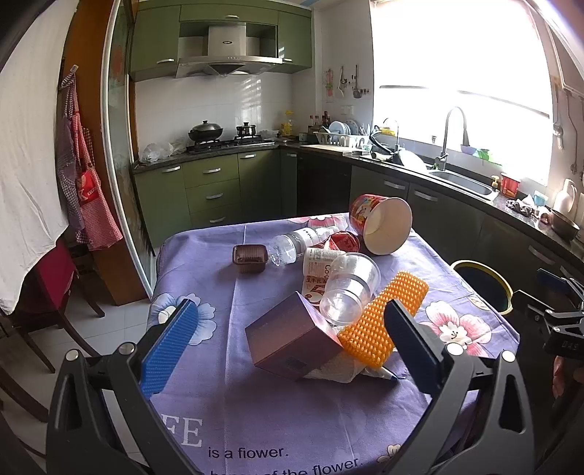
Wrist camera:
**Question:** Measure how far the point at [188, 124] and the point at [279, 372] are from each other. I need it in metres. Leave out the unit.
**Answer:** 2.26

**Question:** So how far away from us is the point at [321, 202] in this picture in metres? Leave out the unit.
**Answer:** 1.62

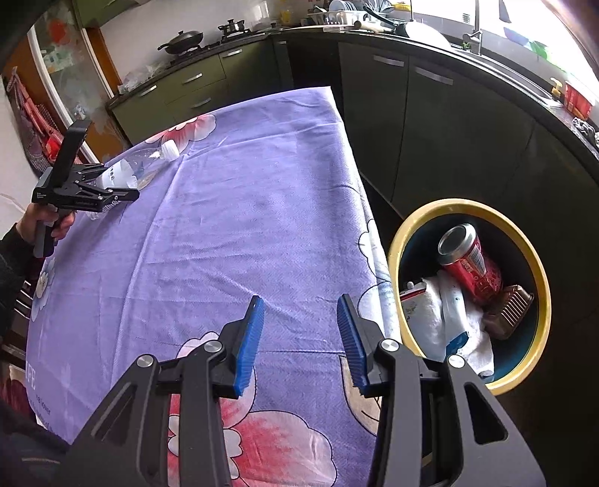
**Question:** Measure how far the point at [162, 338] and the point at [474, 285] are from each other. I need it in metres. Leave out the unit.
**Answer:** 0.33

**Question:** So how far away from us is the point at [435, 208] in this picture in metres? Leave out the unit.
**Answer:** 0.23

